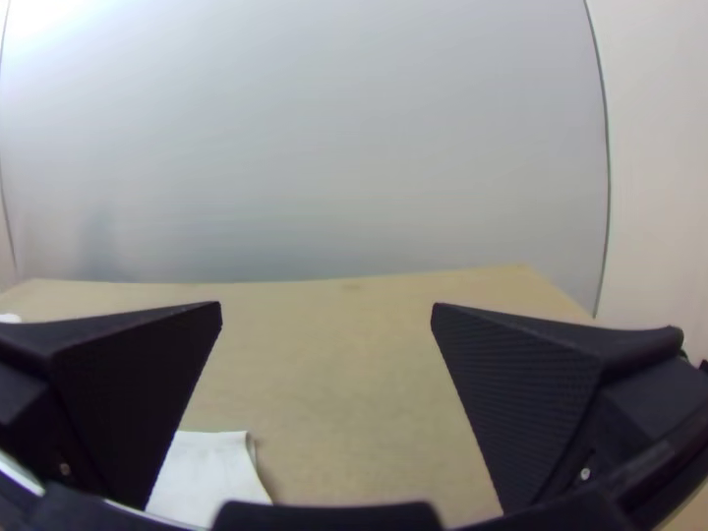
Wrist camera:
Is it more than 1000 mm from the camera to point 108,76?
[1] Yes
[2] No
2
Which of these two is further from the camera: point 114,390, point 236,289?
[1] point 236,289
[2] point 114,390
1
From the camera's viewpoint, is point 229,215 closer in than point 483,416?
[1] No
[2] Yes
1
How far does point 66,125 lie from the point of view of this shot?
[1] 427 mm
[2] 604 mm
2
